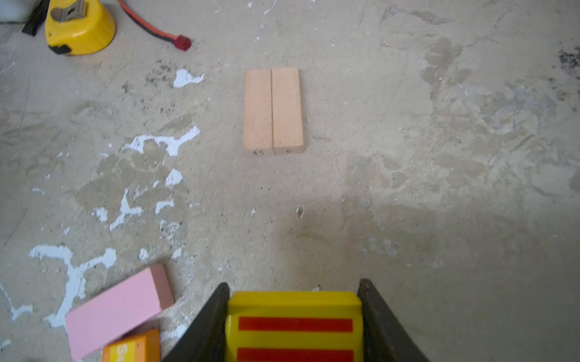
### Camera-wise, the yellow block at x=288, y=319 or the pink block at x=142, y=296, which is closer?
The yellow block.

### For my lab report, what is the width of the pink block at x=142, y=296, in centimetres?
3.0 cm.

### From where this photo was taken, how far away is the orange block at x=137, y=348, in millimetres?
130 mm.

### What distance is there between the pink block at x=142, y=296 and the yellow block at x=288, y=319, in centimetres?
12.2 cm.

